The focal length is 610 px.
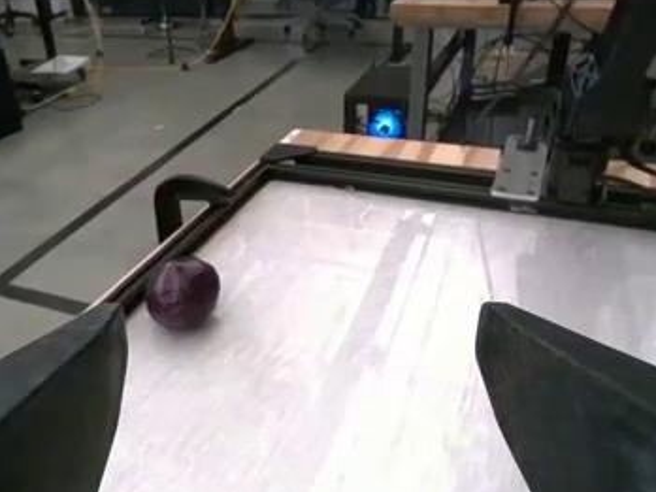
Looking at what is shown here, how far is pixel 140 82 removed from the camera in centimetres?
416.1

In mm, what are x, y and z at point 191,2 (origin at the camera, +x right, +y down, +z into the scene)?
(-1132, -2009, 4868)

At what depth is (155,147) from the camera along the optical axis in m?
3.156

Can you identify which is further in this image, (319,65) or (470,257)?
(319,65)

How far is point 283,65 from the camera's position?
444.1 cm

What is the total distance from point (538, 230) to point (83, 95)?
12.775 ft

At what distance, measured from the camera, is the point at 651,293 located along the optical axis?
59.6cm

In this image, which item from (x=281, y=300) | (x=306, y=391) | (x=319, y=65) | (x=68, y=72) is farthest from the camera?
(x=319, y=65)

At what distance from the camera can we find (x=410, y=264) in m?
0.637

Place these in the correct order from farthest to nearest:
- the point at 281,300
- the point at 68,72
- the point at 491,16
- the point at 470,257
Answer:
the point at 68,72 → the point at 491,16 → the point at 470,257 → the point at 281,300

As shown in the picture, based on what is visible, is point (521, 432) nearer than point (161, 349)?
Yes

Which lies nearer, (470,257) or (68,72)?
(470,257)

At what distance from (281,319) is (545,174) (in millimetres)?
385

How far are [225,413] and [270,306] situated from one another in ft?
0.451

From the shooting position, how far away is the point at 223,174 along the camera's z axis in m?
2.857

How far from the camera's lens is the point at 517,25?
71.74 inches

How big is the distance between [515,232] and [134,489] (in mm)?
472

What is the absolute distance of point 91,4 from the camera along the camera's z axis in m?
5.020

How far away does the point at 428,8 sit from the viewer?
1898 mm

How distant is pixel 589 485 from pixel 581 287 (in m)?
0.556

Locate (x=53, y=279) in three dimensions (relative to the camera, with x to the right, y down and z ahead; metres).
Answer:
(-0.999, 0.125, 2.111)

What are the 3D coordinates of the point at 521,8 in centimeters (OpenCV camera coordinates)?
(54.3, -68.0, 180.5)

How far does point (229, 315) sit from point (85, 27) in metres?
5.683
